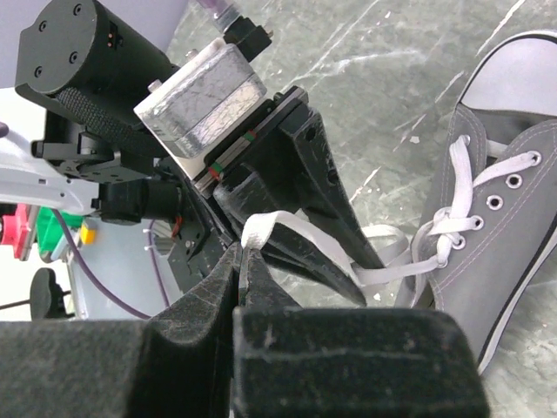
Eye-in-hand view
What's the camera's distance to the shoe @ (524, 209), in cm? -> ~23.4cm
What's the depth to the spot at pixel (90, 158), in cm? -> ~26.7cm
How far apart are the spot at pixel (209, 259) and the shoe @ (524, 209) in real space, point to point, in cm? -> ~39.2cm
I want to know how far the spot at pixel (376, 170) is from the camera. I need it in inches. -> ~14.0in
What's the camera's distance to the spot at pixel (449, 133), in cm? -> ~27.6cm
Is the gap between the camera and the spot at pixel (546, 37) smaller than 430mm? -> Yes
